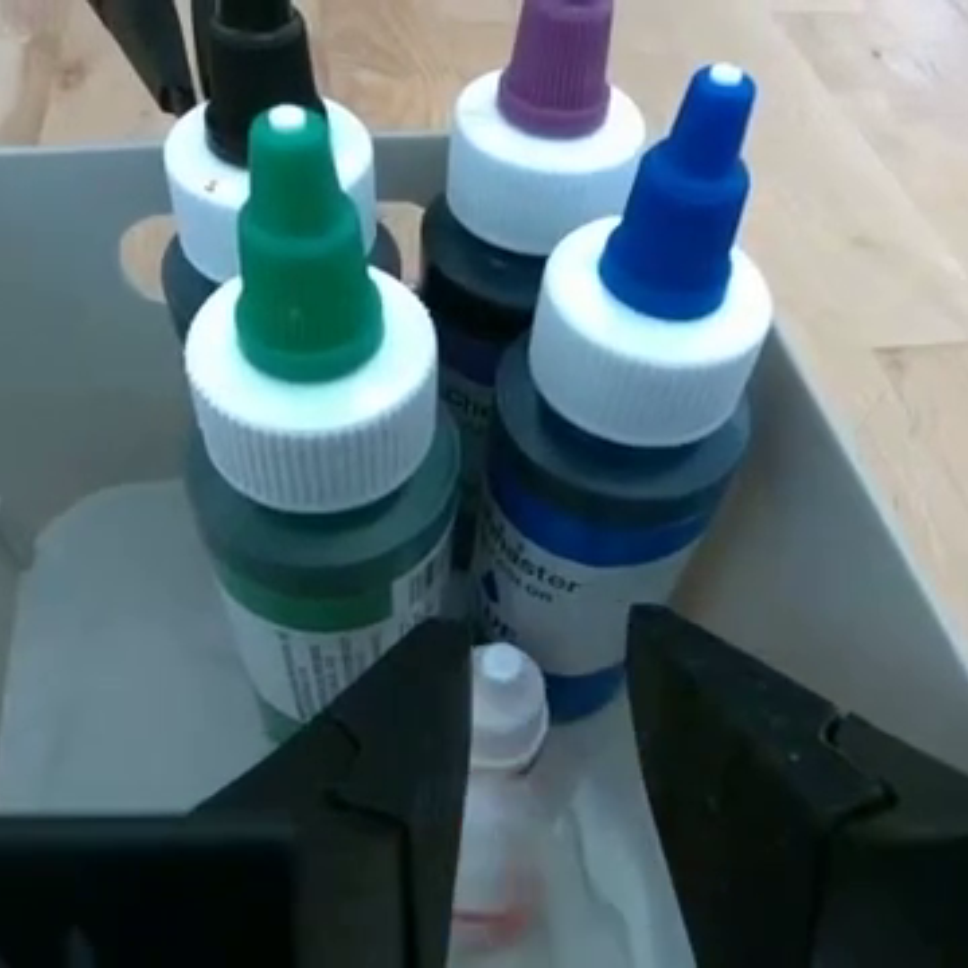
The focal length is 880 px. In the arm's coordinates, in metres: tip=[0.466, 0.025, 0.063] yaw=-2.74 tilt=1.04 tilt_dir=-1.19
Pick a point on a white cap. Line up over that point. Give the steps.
White cap: at (638, 375)
Where the gripper would land: (533, 722)
Error right in the picture ~ 0.007 m
Error up in the picture ~ 0.017 m
Picture right, in the arm's axes = (cos(yaw), sin(yaw)) = (cos(-2.74), sin(-2.74)) = (-0.920, -0.391)
Picture up, in the arm's axes = (-sin(yaw), cos(yaw)) = (0.391, -0.920)
Move = error right * picture right + error up * picture up = 0.007 * (-0.920, -0.391) + 0.017 * (0.391, -0.920) = (0.000, -0.018) m
New position = tip + move = (0.466, 0.025) + (0.000, -0.018) = (0.466, 0.007) m
Length of the move = sqrt(0.000**2 + (-0.018)**2) = 0.018 m
Already lined up (within 0.02 m)? 0.018 < 0.02, so yes
